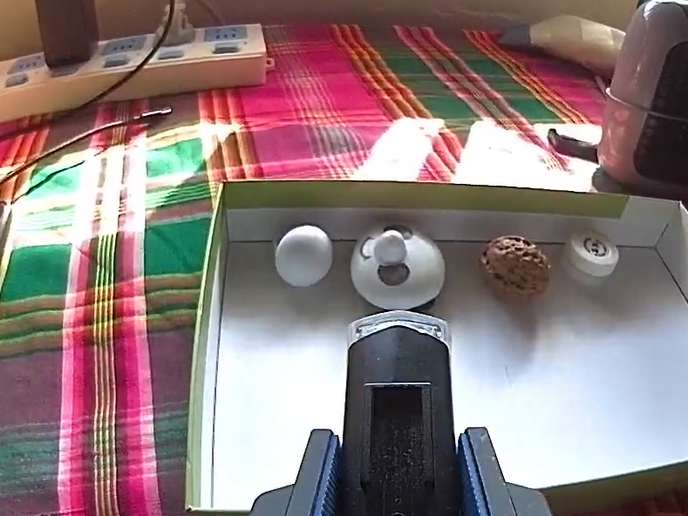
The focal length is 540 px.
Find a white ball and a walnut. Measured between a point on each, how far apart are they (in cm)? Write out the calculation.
White ball: at (303, 252), depth ≈ 22.0 cm
Walnut: at (516, 268), depth ≈ 22.4 cm
Gap in the image plane ≈ 9.0 cm
Depth gap = 22.4 - 22.0 = 0.4 cm
Distance = sqrt(gap in the image plane^2 + depth gap^2) = sqrt(9.0^2 + 0.4^2) = 9.0 cm
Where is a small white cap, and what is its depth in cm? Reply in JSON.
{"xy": [594, 255], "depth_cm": 24.5}
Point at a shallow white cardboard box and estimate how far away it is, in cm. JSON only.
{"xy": [632, 385], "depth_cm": 21.9}
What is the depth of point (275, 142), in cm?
30.6
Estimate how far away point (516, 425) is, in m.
0.199
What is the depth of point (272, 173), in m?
0.284
